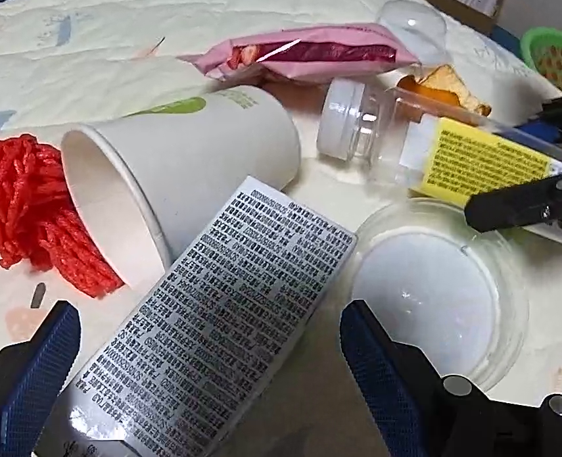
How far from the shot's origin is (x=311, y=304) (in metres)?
0.109

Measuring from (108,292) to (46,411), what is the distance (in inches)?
3.82

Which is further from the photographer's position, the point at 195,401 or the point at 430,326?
the point at 430,326

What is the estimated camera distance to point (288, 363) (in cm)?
16.2

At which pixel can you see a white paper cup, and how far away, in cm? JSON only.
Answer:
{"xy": [196, 161], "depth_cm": 13.2}

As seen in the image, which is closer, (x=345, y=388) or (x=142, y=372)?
(x=142, y=372)

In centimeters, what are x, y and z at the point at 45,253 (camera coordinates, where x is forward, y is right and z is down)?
(16.4, -10.8, 1.3)

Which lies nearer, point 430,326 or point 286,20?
point 430,326

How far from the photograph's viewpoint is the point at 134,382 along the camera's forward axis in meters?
0.093

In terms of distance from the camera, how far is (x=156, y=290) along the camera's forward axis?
0.346 ft

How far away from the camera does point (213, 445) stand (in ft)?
0.293

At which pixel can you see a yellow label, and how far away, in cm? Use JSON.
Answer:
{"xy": [492, 154], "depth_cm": 16.2}

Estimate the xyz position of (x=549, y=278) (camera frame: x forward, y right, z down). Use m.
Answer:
(0.190, 0.153, 0.030)

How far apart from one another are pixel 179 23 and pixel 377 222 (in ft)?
0.714

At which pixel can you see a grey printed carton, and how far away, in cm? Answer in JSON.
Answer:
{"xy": [208, 344], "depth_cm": 10.1}

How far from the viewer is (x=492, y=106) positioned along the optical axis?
257mm

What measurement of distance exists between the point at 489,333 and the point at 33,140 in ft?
0.742

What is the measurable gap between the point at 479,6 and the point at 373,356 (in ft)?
3.464

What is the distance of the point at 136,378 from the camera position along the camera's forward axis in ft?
0.307

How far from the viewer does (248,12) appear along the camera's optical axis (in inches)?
11.58
